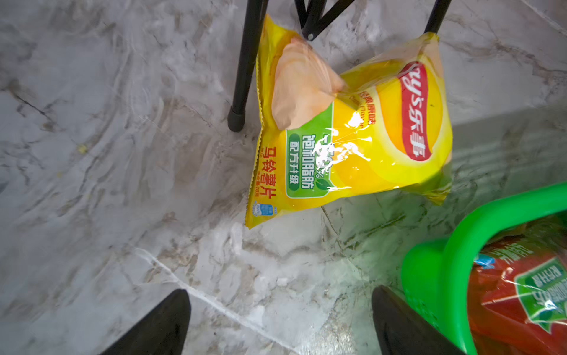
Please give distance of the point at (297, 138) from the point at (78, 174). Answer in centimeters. 22.3 centimeters.
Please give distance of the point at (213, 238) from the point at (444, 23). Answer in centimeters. 39.0 centimeters.
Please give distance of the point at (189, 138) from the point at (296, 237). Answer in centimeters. 15.1 centimeters.
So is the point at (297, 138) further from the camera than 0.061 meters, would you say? Yes.
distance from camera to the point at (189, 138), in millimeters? 213 millimeters.
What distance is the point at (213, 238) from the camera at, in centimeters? 20.0 centimeters.
